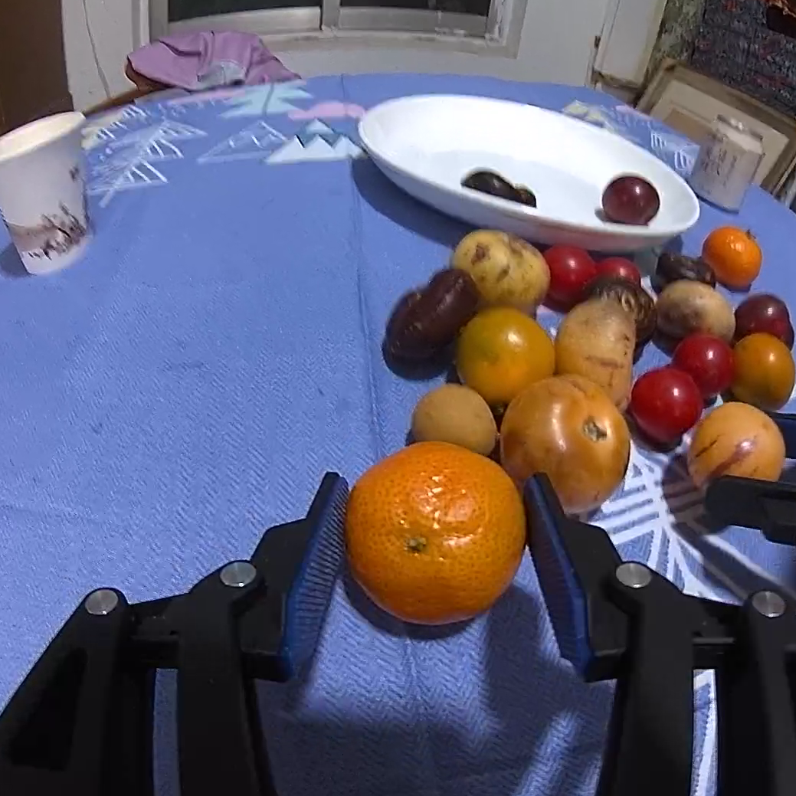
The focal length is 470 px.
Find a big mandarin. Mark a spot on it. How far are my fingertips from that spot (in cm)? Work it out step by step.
Where the fingertips would meet: pixel (433, 491), depth: about 13.1 cm
Big mandarin: pixel (434, 529), depth: about 9.9 cm
Ahead = object depth - fingertip depth = 9.9 - 13.1 = -3.2 cm
Right of the fingertips: about 0.0 cm
Down from the fingertips: about 0.0 cm
Straight-line distance = sqrt(ahead^2 + right^2 + down^2) = sqrt((-3.2)^2 + 0.0^2 + 0.0^2) = 3.2 cm
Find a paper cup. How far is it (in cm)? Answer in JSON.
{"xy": [39, 225], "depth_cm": 18.8}
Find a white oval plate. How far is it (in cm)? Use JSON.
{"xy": [426, 142], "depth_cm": 34.8}
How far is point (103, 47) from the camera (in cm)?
83.6
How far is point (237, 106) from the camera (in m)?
0.421
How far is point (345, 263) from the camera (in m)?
0.235
